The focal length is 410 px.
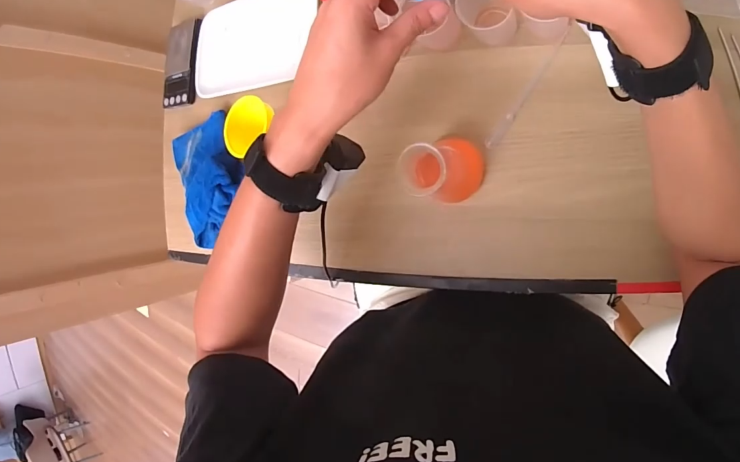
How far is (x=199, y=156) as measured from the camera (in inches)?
21.08

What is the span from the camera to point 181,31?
21.14 inches

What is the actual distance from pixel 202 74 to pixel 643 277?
0.609 m

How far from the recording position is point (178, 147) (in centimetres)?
55.3

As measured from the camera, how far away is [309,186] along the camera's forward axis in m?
0.301

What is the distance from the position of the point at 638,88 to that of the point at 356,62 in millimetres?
173

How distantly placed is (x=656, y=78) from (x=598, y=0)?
0.053 meters

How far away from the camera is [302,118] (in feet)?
0.854

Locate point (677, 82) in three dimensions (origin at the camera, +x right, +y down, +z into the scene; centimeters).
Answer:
(15.6, -7.5, 15.5)

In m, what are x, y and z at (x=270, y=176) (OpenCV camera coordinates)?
(-0.071, -0.037, 0.282)

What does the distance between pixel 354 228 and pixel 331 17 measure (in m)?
0.257

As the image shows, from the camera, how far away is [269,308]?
361 millimetres

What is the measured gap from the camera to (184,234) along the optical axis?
1.936 feet

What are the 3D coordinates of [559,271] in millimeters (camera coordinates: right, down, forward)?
(188, 43, 376)

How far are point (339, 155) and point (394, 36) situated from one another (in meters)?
0.107

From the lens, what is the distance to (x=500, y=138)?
1.248 feet

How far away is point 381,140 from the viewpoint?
16.97 inches
